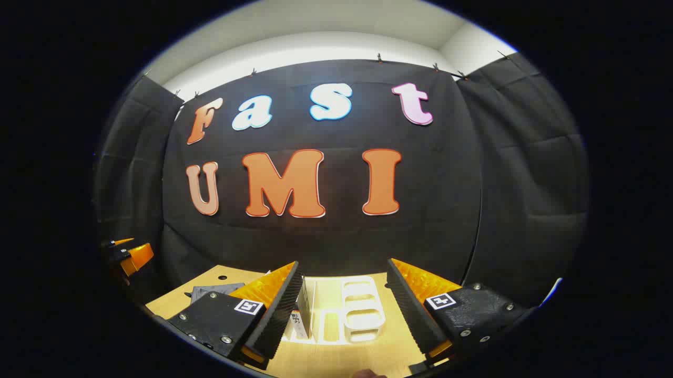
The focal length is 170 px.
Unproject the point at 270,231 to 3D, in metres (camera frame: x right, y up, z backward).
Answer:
(-0.307, -0.200, -0.708)

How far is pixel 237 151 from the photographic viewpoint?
64.4 cm

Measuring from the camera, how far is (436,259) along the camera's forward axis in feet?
2.464

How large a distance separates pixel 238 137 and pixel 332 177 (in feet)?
1.589

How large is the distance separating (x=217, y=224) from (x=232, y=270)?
320 millimetres

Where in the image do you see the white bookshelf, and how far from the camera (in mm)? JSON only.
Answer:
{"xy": [359, 310], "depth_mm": 334}

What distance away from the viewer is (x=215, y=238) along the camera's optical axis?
2.202ft

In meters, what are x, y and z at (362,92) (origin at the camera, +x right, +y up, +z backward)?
(0.111, 0.522, -0.636)

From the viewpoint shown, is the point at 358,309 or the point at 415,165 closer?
the point at 358,309

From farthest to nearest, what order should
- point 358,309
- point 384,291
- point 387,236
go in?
1. point 387,236
2. point 384,291
3. point 358,309

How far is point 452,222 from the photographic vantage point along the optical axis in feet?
2.364

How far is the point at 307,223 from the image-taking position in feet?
2.302

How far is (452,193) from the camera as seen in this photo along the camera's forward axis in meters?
0.706

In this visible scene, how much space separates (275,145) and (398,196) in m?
0.589

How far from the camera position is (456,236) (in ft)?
2.370

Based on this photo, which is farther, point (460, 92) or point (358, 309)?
point (460, 92)

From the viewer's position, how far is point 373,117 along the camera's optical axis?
65.4cm

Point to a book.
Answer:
[300,320]

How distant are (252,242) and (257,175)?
0.373 meters
